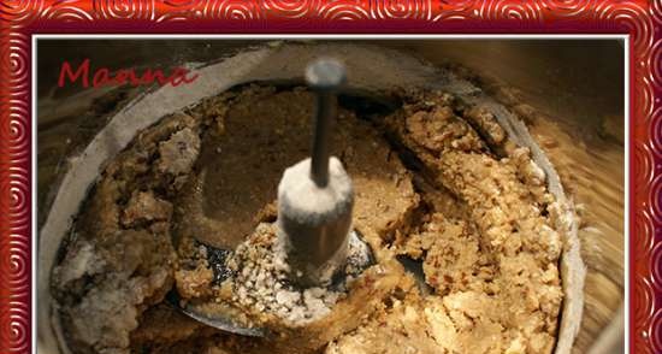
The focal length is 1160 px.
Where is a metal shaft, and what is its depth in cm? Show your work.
Location: (324, 112)
Endpoints: (319, 186), (327, 59)
Span in the image = sqrt((327 - 319)**2 + (186 - 59)**2) = 127 px
True span ~ 4.5 cm
Distance from the camera = focal length * true span / span in the image = 1160 * 4.5 / 127 = 41.1 cm
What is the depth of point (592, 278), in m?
0.51
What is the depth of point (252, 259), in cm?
52.1
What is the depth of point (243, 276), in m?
0.52
